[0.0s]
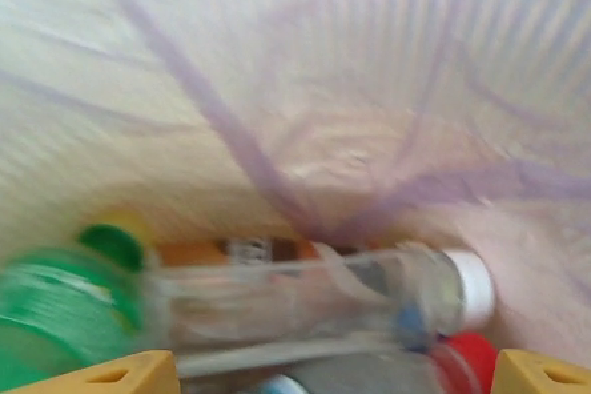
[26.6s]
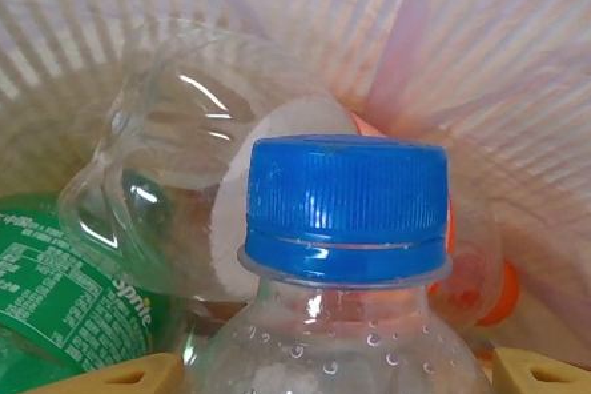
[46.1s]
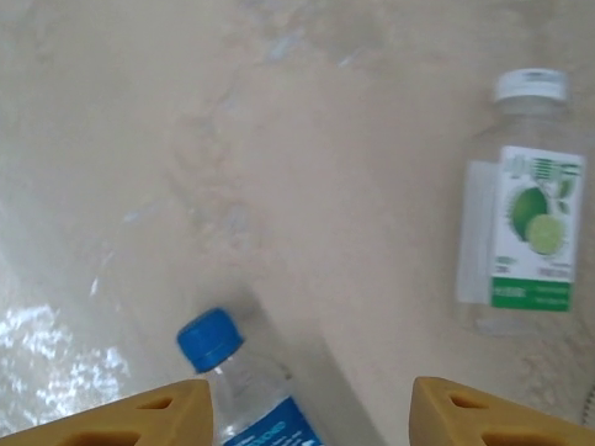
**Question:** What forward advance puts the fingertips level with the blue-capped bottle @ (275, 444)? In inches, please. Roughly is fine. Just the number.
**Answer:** 4

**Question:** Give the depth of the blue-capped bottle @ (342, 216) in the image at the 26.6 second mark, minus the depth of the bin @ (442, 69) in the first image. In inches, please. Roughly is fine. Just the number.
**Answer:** -4

